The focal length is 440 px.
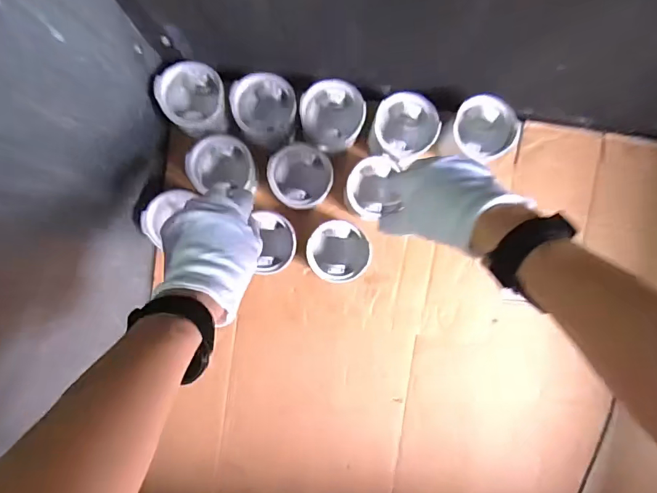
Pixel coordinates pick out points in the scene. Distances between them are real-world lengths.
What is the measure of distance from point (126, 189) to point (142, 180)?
4.1 centimetres

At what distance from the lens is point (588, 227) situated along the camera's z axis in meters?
0.681

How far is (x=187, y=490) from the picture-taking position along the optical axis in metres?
0.658

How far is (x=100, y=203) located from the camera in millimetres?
502

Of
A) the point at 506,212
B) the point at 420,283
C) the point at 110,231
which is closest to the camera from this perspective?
the point at 506,212

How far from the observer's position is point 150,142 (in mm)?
593

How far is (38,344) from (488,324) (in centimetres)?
59.0

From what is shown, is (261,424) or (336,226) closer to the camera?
(336,226)

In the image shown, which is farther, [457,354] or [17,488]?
[457,354]

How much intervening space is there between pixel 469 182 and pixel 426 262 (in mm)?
313

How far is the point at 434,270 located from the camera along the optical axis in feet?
2.169

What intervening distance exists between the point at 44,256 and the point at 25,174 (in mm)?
86

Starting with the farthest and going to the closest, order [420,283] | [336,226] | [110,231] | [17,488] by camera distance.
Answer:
[420,283]
[336,226]
[110,231]
[17,488]

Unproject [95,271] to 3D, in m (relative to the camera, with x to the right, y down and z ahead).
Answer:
(-0.273, 0.029, 0.511)

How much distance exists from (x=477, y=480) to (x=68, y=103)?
2.465 ft

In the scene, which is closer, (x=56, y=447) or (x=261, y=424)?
(x=56, y=447)

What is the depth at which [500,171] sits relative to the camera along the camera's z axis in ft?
2.231

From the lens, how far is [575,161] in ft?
2.175

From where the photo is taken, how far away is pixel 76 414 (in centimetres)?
23.9

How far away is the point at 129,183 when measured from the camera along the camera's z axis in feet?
1.825

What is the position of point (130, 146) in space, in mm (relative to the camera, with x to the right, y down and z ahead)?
(-247, -125, 545)

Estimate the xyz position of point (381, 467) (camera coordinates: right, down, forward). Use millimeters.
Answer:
(84, 351, 693)

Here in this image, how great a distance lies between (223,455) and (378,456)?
0.242m
